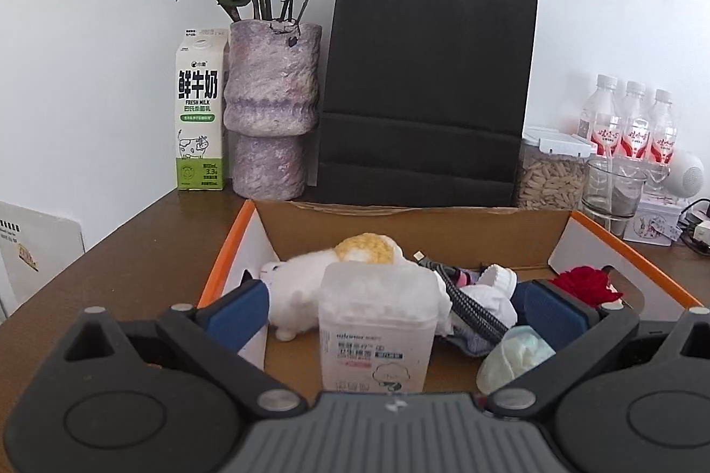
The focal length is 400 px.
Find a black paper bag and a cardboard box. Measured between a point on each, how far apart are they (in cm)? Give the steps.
Black paper bag: at (429, 52), depth ≈ 47.7 cm
Cardboard box: at (534, 242), depth ≈ 40.8 cm
Gap in the image plane ≈ 24.8 cm
Depth gap = 47.7 - 40.8 = 6.9 cm
Straight-line distance = √(gap in the image plane² + depth gap²) = √(24.8² + 6.9²) = 25.7 cm
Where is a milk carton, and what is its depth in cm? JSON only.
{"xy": [201, 52], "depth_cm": 48.9}
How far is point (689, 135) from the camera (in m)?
0.61
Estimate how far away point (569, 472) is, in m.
0.04
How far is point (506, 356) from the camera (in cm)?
20.9
